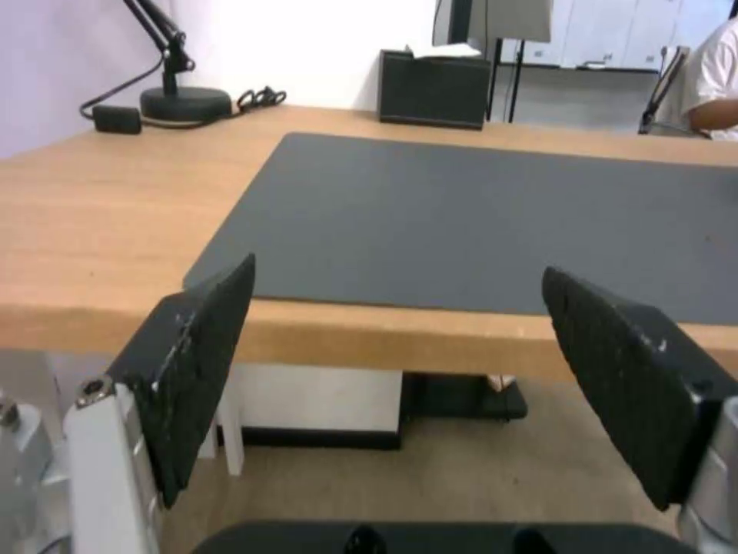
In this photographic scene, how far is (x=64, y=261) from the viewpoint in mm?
257

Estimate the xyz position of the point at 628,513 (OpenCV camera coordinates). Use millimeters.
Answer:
(732, 497, 1033)

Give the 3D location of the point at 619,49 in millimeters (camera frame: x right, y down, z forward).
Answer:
(1750, -1198, 2558)

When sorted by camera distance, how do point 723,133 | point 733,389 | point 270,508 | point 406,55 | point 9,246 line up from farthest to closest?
point 723,133
point 270,508
point 406,55
point 9,246
point 733,389

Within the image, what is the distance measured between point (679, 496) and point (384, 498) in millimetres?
1039

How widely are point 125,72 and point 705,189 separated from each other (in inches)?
39.94

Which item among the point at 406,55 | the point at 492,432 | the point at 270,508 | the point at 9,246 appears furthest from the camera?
the point at 492,432

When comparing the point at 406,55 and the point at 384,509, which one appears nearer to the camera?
the point at 406,55

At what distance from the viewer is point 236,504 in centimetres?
99.4

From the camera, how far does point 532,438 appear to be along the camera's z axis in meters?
1.207

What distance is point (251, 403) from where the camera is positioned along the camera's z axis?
1103 mm

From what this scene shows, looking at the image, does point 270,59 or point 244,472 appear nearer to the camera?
point 270,59

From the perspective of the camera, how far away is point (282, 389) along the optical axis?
3.568 feet

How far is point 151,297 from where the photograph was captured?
0.770 ft

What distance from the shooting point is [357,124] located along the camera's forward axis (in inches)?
27.08

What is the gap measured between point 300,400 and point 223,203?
0.820 m

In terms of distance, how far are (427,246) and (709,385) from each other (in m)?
0.237

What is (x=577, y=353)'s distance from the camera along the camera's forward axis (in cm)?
11.0

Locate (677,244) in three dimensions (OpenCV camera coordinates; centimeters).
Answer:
(29.5, -2.5, 35.0)

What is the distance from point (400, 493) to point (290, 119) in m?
0.799

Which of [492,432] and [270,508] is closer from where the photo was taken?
[270,508]

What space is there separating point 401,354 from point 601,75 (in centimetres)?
326.8

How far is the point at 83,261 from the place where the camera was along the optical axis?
10.21 inches
